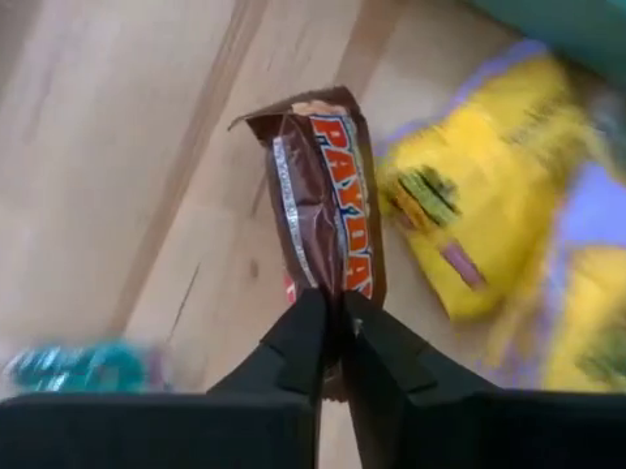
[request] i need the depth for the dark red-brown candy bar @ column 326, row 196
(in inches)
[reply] 4.2
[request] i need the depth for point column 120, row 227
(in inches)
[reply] 5.7
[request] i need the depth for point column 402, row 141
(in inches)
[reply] 5.6
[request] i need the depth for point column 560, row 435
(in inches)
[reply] 1.4
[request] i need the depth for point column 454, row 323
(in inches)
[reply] 6.1
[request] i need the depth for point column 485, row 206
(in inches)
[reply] 5.3
